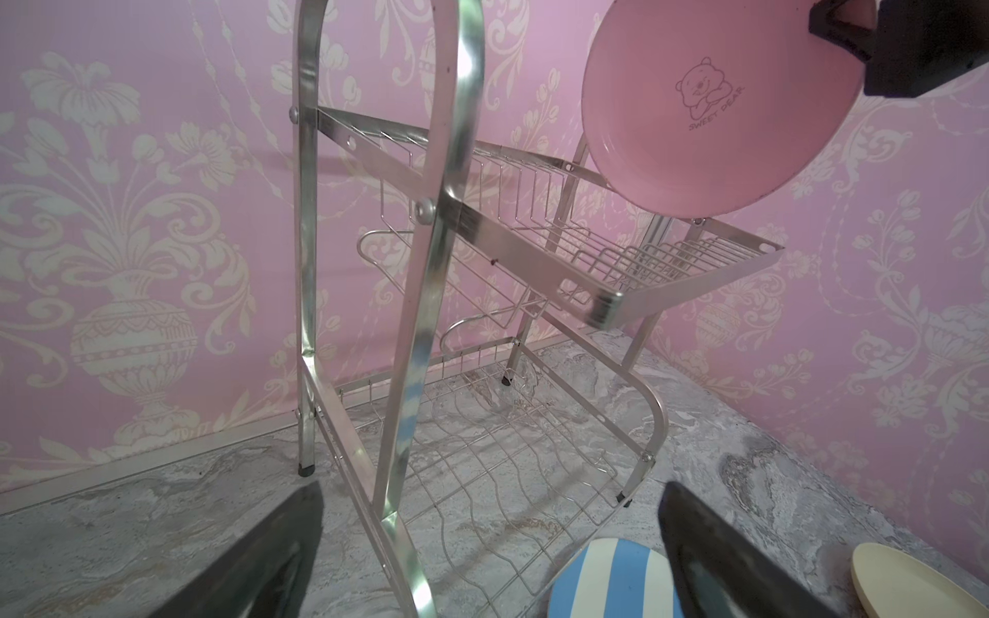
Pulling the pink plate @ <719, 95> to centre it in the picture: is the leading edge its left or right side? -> left
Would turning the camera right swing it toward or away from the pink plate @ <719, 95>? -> toward
